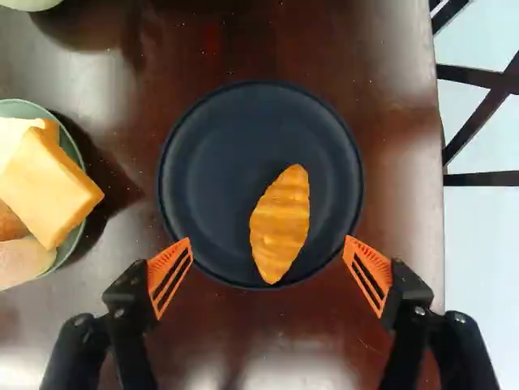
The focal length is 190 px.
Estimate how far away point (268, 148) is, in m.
0.247
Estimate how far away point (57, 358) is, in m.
0.081
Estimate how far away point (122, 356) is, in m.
0.084
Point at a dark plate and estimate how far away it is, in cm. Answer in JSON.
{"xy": [216, 145], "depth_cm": 24.8}
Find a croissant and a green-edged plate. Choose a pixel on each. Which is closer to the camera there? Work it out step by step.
Croissant: at (279, 227), depth: about 21.1 cm
Green-edged plate: at (72, 150), depth: about 25.6 cm
Depths: 21.1 < 25.6
Closer to the camera: croissant
